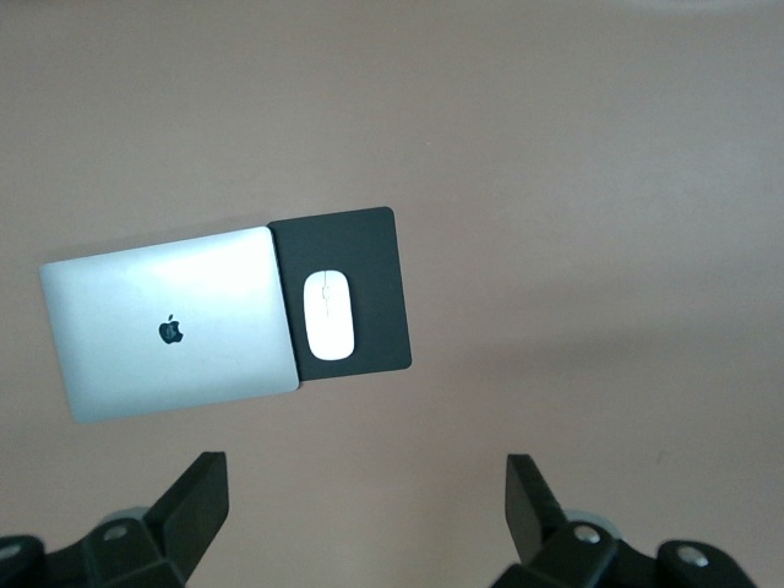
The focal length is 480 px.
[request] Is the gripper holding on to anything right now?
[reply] No, the gripper's fingers are apart and nothing is between them.
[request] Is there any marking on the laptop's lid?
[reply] A dark apple logo
[request] From where this photo was taken, how far away is the white mouse seen at (328, 314) in centimetres? Number only.
[reply] 58.8
[request] how far left-right is the white mouse seen at (328, 314) relative to the hand
Measure in centimetres.
[reply] left by 7.3
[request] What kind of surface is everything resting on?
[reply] A plain, smooth beige surface
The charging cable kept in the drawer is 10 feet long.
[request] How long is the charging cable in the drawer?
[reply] 10 feet
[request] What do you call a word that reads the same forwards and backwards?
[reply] A word that reads the same in both directions is called a palindrome.
